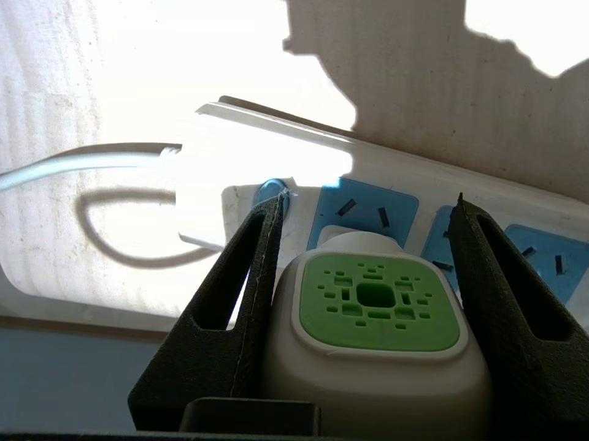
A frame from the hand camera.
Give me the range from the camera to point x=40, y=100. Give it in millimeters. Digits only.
187

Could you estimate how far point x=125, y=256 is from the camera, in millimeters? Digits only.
215

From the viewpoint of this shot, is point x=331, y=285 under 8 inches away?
Yep.

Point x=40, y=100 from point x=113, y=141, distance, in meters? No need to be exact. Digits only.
0.03

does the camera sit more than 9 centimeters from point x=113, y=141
Yep.

